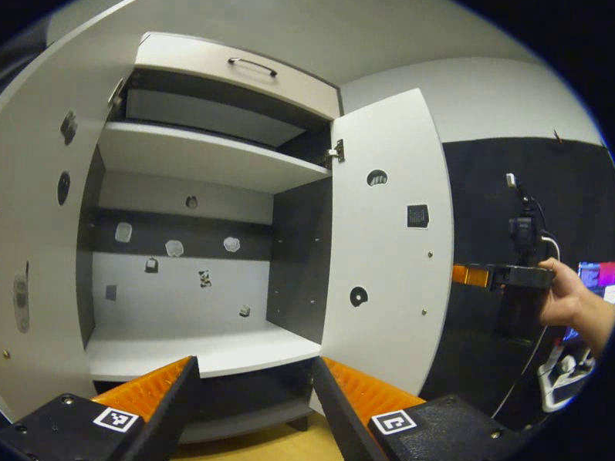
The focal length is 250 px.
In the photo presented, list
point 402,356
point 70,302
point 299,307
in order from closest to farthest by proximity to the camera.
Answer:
point 70,302 → point 402,356 → point 299,307

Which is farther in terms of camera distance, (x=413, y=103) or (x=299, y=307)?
(x=299, y=307)

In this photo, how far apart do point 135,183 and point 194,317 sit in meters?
0.408

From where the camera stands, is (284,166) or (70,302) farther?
(284,166)

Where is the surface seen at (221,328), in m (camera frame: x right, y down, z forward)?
(-0.210, 0.281, 0.544)

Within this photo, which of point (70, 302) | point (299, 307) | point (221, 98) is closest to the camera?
point (70, 302)

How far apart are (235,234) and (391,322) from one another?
0.452 meters

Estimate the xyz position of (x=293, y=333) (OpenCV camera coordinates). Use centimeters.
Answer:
(-2.6, 28.6, 55.8)

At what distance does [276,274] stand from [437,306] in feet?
1.455

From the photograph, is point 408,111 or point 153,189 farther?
point 153,189

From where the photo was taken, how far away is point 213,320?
0.561 m

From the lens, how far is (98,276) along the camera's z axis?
0.391 m

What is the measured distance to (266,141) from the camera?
27.63 inches

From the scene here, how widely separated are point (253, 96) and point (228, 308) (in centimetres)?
59.1

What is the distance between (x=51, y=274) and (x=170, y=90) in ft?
1.523

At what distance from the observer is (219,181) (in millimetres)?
593

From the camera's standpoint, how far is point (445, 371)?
0.946m

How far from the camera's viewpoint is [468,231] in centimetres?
117.3

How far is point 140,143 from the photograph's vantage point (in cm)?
34.0

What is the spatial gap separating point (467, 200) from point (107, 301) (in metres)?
1.689

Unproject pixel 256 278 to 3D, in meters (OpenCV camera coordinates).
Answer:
(-0.138, 0.150, 0.653)

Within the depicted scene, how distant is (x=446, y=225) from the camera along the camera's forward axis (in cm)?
32.5

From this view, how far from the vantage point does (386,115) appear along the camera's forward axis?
429mm
